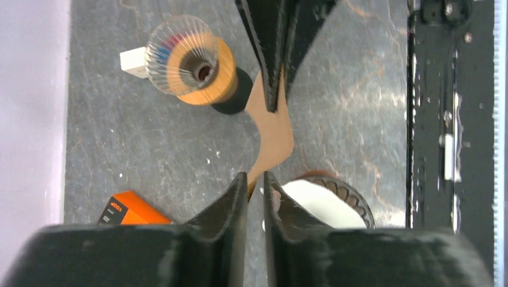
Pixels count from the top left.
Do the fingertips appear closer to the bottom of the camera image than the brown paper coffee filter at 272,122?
yes
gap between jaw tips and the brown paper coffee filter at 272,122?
4.1 centimetres
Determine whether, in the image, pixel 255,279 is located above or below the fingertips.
below
